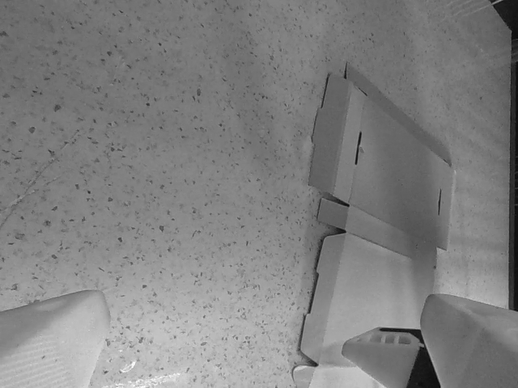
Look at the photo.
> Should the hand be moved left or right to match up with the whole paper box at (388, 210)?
Right
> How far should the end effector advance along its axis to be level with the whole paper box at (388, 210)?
26.6 centimetres
